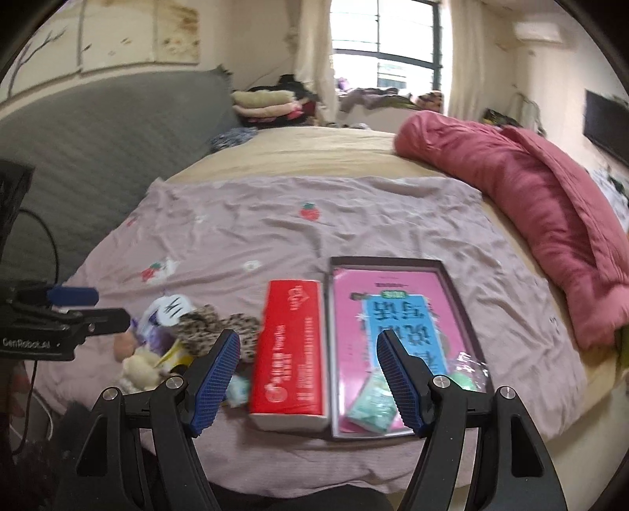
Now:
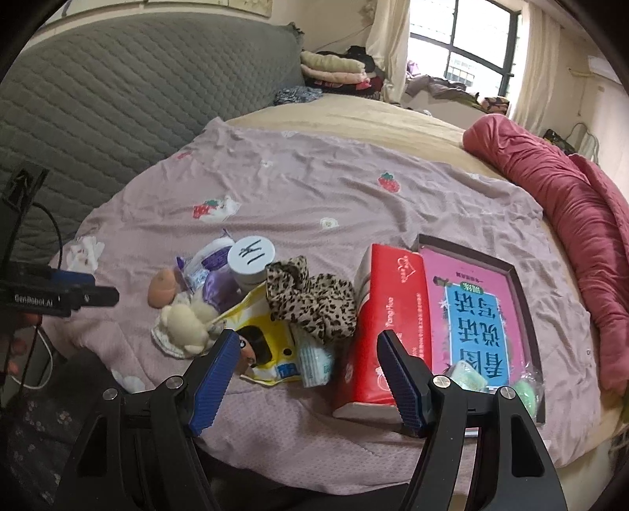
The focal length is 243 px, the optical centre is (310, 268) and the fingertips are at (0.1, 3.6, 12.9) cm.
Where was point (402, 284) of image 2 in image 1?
[294, 312]
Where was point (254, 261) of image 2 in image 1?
[175, 315]
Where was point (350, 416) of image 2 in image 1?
[270, 427]
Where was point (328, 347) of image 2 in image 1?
[242, 373]
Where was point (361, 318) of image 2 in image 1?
[259, 347]
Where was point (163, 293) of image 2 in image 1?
[124, 349]
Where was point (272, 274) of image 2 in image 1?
[183, 324]
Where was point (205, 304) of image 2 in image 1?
[152, 353]
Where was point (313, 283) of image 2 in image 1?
[225, 324]
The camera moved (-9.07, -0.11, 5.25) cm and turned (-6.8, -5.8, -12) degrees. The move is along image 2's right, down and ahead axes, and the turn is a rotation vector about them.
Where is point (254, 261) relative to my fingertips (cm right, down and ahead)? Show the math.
Same point in image 1: (175, 315)
Lens distortion: too large to triangulate
Depth by eye ≈ 22.9 cm
Right of the camera = (x − centre x) × depth / focal length = (254 − 310) × 22.9 / 243 = -5.3 cm
Down from the camera = (y − centre y) × depth / focal length = (261 − 268) × 22.9 / 243 = -0.7 cm
Offset = (right, down, depth) − fingertips = (-5.3, -0.7, 22.9) − (0.1, 3.6, 12.9) = (-5.4, -4.3, 10.0) cm
Between the fingers? no
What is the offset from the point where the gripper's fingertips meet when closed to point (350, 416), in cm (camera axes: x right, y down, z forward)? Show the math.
Same point in image 1: (270, 427)
Lens distortion: too large to triangulate
Depth by eye ≈ 19.5 cm
Right of the camera ≈ 3.7 cm
Down from the camera ≈ 13.8 cm
Offset = (right, down, depth) − fingertips = (3.7, 13.8, 19.5) − (0.1, 3.6, 12.9) = (3.6, 10.2, 6.6) cm
Between the fingers? no
